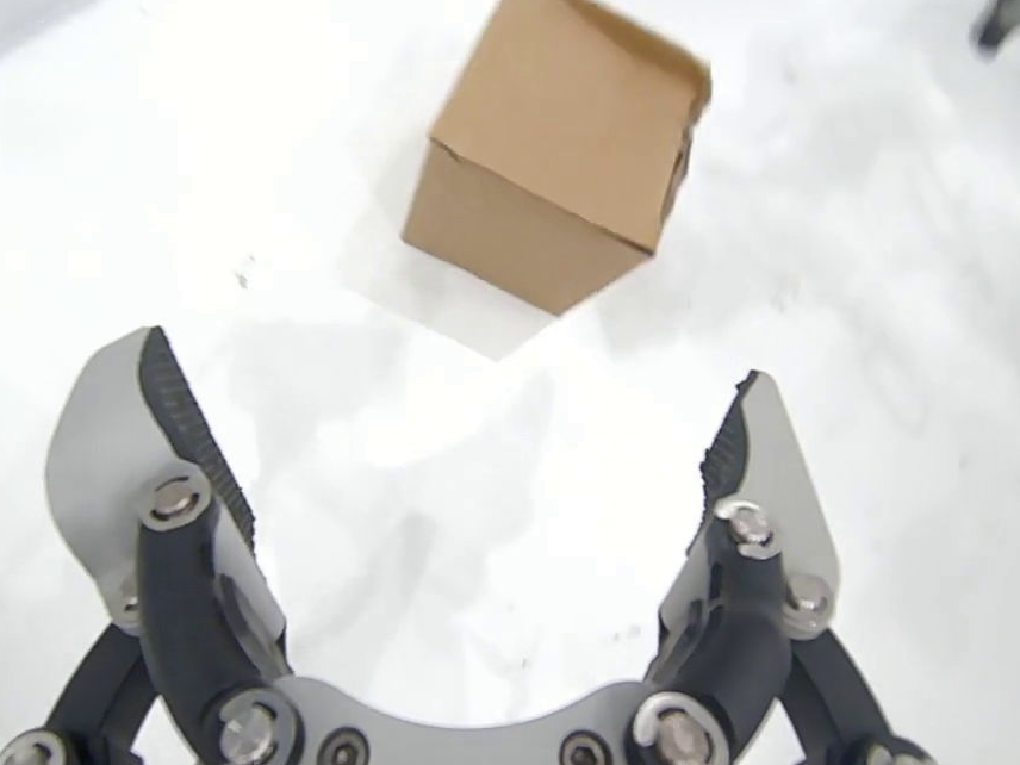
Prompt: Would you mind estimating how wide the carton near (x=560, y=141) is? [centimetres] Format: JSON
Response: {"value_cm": 8.2}

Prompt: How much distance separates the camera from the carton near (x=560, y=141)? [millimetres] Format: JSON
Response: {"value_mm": 187}

